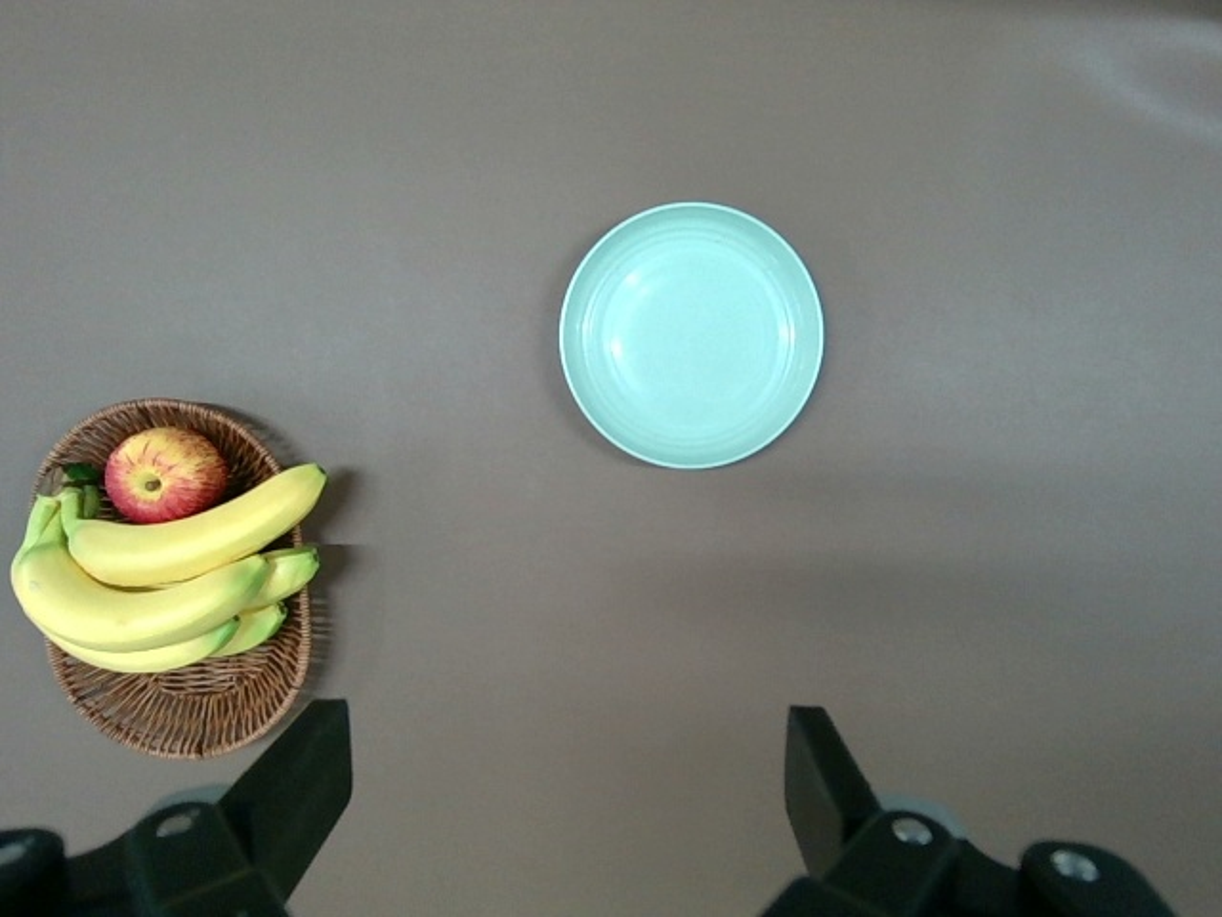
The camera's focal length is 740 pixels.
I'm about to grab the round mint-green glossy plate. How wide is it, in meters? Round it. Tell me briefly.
0.20 m, roughly.
